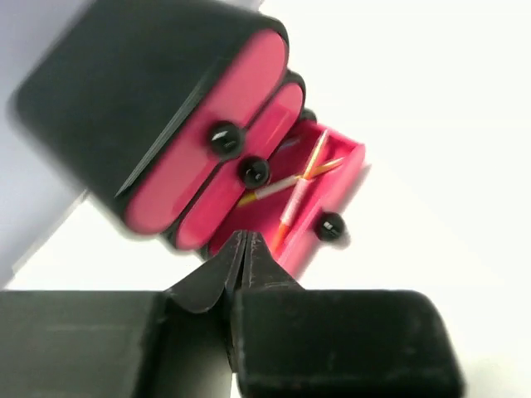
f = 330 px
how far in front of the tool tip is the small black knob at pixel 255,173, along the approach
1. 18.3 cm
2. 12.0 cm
2
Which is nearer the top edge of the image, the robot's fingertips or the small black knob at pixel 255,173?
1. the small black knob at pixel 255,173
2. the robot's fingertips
1
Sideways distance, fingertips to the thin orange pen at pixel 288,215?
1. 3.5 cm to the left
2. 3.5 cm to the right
2
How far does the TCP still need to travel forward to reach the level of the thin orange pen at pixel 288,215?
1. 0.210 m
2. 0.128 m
2
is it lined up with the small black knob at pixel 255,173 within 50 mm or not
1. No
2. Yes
1
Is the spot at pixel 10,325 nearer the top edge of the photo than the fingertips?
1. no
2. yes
1
